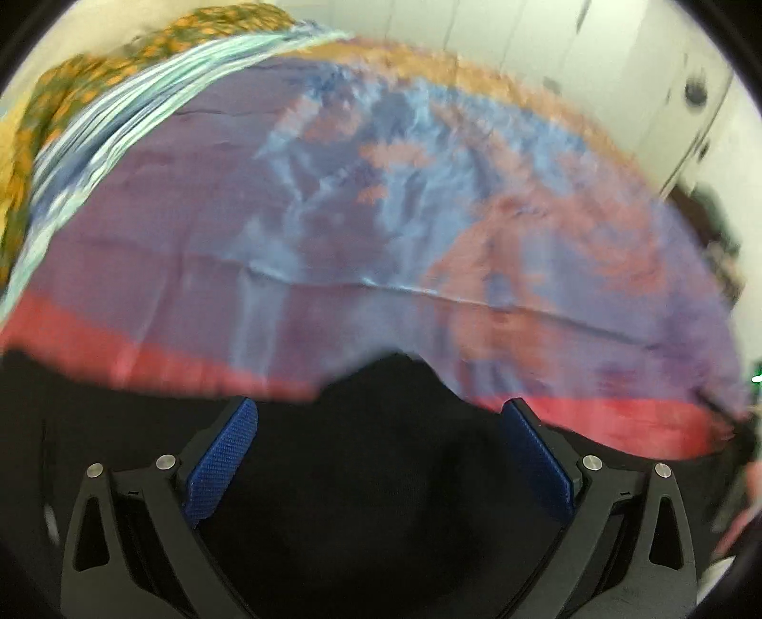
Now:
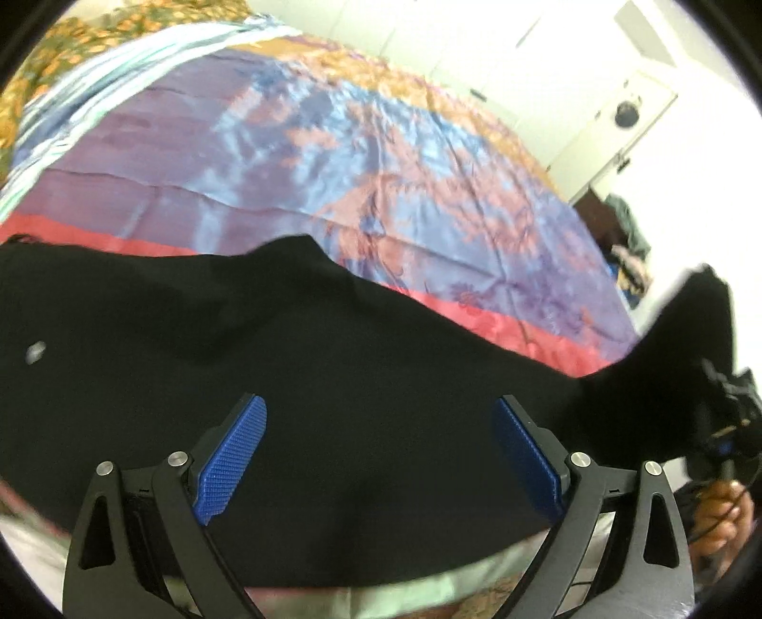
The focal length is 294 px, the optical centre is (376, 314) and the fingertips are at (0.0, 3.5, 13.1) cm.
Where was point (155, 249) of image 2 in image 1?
[180, 364]
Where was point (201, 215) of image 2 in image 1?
[244, 303]
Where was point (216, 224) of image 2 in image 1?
[268, 317]
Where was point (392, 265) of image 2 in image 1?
[531, 360]
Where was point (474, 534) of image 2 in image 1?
out of view
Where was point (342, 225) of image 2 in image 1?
[459, 302]
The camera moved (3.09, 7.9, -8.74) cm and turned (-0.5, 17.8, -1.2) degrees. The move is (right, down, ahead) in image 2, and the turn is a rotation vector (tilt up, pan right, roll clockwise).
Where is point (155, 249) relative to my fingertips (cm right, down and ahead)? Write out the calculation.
Match in image 1: (180, 364)
Lens distortion: too large to triangulate
Estimated depth: about 18.5 cm
Right of the camera: about -18.1 cm
Down from the camera: about -5.3 cm
From the fingertips = (right, down, depth) - fingertips = (-18.1, -5.3, 18.5) - (0.0, 3.5, 13.1) = (-18.1, -8.8, 5.4) cm
Is that point where the fingertips would close? no
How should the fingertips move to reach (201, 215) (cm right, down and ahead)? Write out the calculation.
Match in image 1: (244, 303)
Lens distortion: too large to triangulate
Estimated depth: about 21.9 cm
Right of the camera: about -15.8 cm
Down from the camera: about -8.9 cm
From the fingertips = (right, down, depth) - fingertips = (-15.8, -8.9, 21.9) - (0.0, 3.5, 13.1) = (-15.8, -12.4, 8.8) cm
Is that point where the fingertips would close? no
